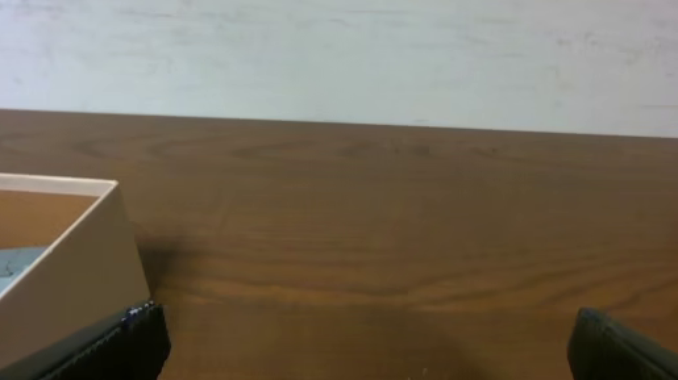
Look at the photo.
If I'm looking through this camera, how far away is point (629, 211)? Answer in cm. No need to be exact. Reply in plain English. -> About 44 centimeters from the camera.
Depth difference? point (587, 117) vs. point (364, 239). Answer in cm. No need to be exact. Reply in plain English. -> 20 centimeters farther.
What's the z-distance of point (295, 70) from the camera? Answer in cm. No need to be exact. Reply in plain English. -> It's roughly 56 centimeters from the lens.
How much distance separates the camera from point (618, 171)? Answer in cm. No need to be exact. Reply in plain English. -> 51 centimeters.
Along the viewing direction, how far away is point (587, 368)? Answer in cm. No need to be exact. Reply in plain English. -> Around 9 centimeters.
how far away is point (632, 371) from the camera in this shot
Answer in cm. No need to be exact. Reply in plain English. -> Depth: 7 centimeters.
